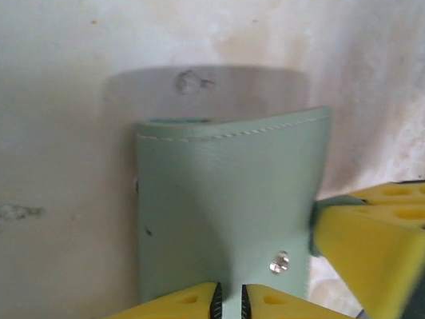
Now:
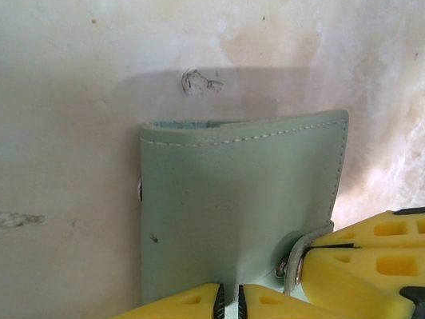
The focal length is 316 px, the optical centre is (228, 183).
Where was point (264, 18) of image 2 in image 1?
[254, 22]
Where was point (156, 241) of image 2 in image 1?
[150, 234]
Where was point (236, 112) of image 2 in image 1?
[229, 111]
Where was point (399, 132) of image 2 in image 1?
[388, 134]
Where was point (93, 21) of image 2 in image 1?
[93, 22]
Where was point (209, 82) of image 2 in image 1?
[203, 82]
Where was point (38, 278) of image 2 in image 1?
[38, 270]
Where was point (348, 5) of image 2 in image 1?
[335, 10]
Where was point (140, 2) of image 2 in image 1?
[137, 5]
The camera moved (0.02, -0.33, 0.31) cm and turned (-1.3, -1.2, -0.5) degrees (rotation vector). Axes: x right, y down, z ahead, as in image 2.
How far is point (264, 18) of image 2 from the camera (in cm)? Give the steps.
In image 1: (254, 22)
Lens distortion: small
Without the rotation = (254, 22) rotated by (1.3, 1.2, 0.5) degrees = (262, 13)
Parallax in y = 13 − 18 = -5 px, too small to triangulate
Estimated depth ≈ 9.0 cm
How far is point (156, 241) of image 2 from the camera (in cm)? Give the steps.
In image 1: (150, 234)
Lens distortion: small
Without the rotation = (150, 234) rotated by (1.3, 1.2, 0.5) degrees = (157, 226)
Parallax in y = 226 − 241 = -15 px
Pixels from centre = 226 − 183 = 43 px
Depth = (focal length × move down − pixels from centre × move ahead) / parallax = (316 × (-0.33) − 43 × 0.31) / (-15) = (-104.28 − 13.33) / (-15) = -117.61 / (-15) = 7.8 cm
